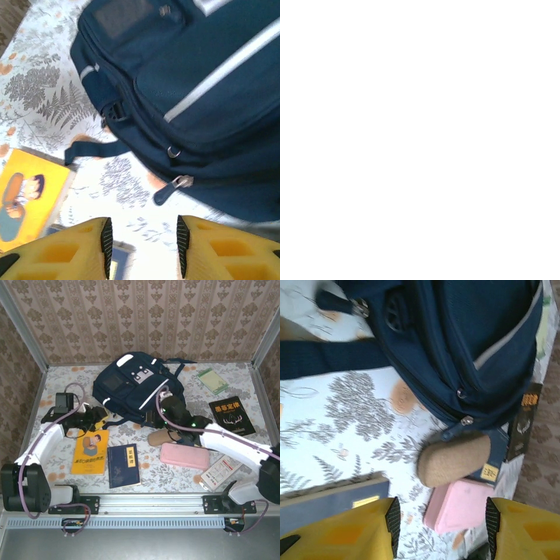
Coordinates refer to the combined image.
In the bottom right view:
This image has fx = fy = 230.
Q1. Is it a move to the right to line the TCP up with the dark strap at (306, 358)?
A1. Nope.

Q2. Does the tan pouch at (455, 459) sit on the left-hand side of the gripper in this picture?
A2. Nope.

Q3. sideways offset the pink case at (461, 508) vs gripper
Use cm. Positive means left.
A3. -3.5

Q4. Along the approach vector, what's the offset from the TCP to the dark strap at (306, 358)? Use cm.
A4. 10.0

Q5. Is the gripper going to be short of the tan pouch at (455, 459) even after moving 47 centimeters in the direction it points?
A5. Nope.

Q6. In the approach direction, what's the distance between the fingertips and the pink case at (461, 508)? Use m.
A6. 0.220

